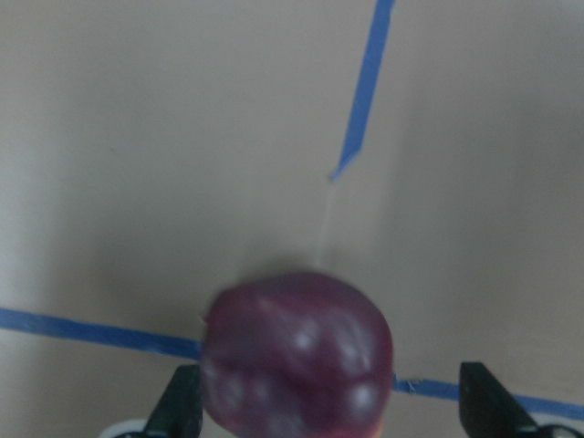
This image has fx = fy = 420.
Q1. Let me know the depth of the point at (569,45). Use centimeters.
A1. 22.7

Q2. Using depth, how far is the point at (85,369) from the point at (569,45)? Use centimeters.
A2. 30.3

Q3. If I'm looking through this camera, how far away is the point at (85,369)? Use centimeters.
A3. 20.8

